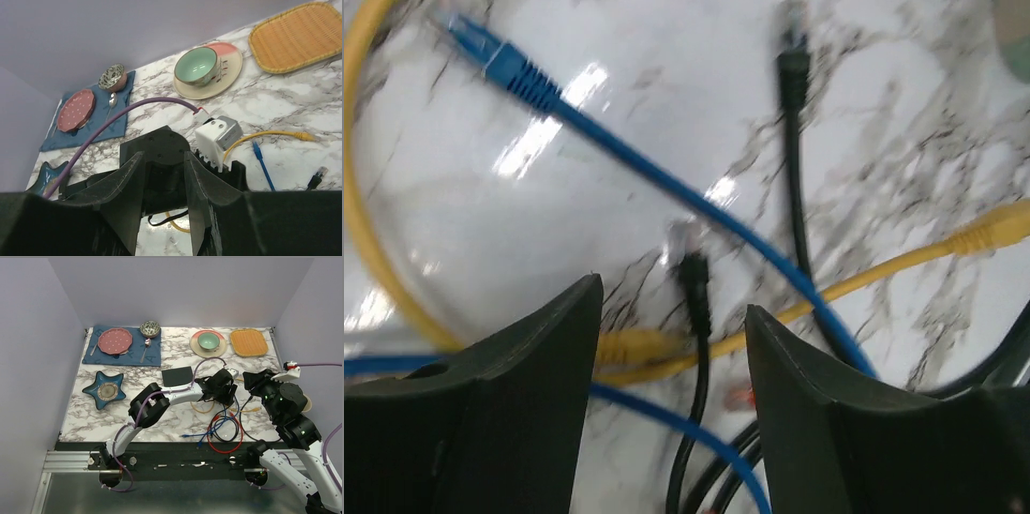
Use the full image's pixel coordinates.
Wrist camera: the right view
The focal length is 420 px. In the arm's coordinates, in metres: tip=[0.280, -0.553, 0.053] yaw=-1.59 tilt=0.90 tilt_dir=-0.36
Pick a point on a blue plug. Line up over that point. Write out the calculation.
Blue plug: at (495, 60)
Going straight down, the gripper lands at: (654, 307)
Offset right in the image ≈ -0.056 m
Offset up in the image ≈ 0.082 m
Image right, in the arm's axes = (cos(yaw), sin(yaw)) = (cos(-1.59), sin(-1.59)) = (-0.019, -1.000)
Image up, in the arm's axes = (-sin(yaw), cos(yaw)) = (1.000, -0.019)
Move = offset right * image right + offset up * image up = -0.056 * (-0.019, -1.000) + 0.082 * (1.000, -0.019) = (0.083, 0.054) m
Goal = tip + move = (0.280, -0.553) + (0.083, 0.054) = (0.363, -0.499) m
Distance to move = sqrt(0.083^2 + 0.054^2) = 0.099 m
Lined up before the move (within 0.02 m)? 0.099 >= 0.02, so no
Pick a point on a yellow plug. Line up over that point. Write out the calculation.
Yellow plug: at (999, 226)
Going straight down, the gripper lands at: (654, 307)
Offset right in the image ≈ 0.189 m
Offset up in the image ≈ 0.035 m
Image right, in the arm's axes = (cos(yaw), sin(yaw)) = (cos(-1.59), sin(-1.59)) = (-0.019, -1.000)
Image up, in the arm's axes = (-sin(yaw), cos(yaw)) = (1.000, -0.019)
Move = offset right * image right + offset up * image up = 0.189 * (-0.019, -1.000) + 0.035 * (1.000, -0.019) = (0.031, -0.190) m
Goal = tip + move = (0.280, -0.553) + (0.031, -0.190) = (0.311, -0.743) m
Distance to move = sqrt(0.031^2 + (-0.190)^2) = 0.193 m
Lined up before the move (within 0.02 m)? 0.193 >= 0.02, so no
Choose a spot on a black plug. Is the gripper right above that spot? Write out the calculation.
Black plug: at (692, 273)
Going straight down, the gripper lands at: (654, 307)
Offset right in the image ≈ 0.014 m
Offset up in the image ≈ 0.014 m
Image right, in the arm's axes = (cos(yaw), sin(yaw)) = (cos(-1.59), sin(-1.59)) = (-0.019, -1.000)
Image up, in the arm's axes = (-sin(yaw), cos(yaw)) = (1.000, -0.019)
Move = offset right * image right + offset up * image up = 0.014 * (-0.019, -1.000) + 0.014 * (1.000, -0.019) = (0.014, -0.014) m
Goal = tip + move = (0.280, -0.553) + (0.014, -0.014) = (0.294, -0.567) m
Distance to move = sqrt(0.014^2 + (-0.014)^2) = 0.01980 m
Lined up (within 0.02 m)? 0.01980 < 0.02, so yes
